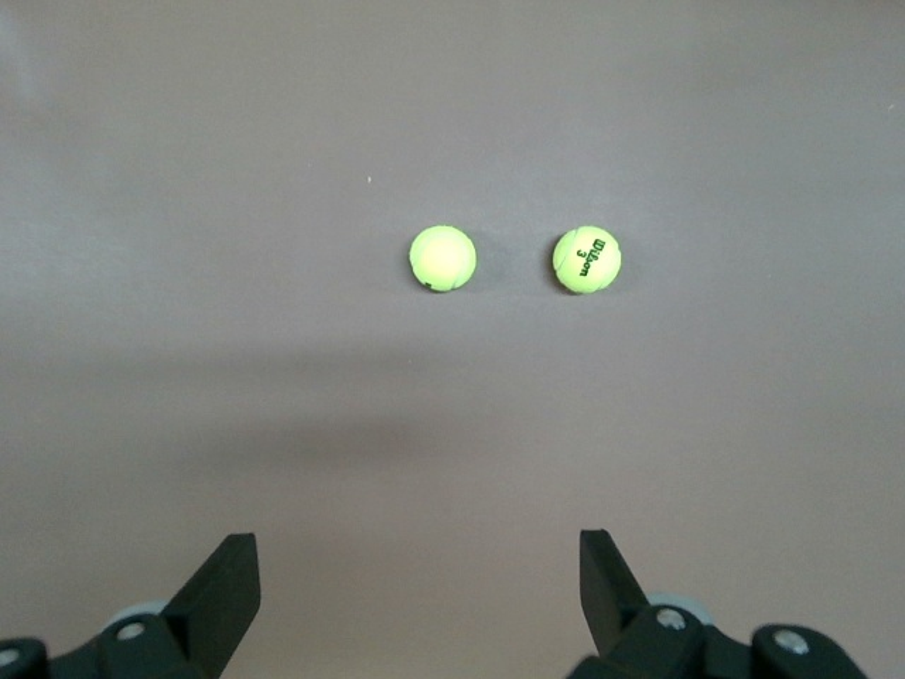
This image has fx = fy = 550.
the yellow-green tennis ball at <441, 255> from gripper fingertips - 0.397 meters
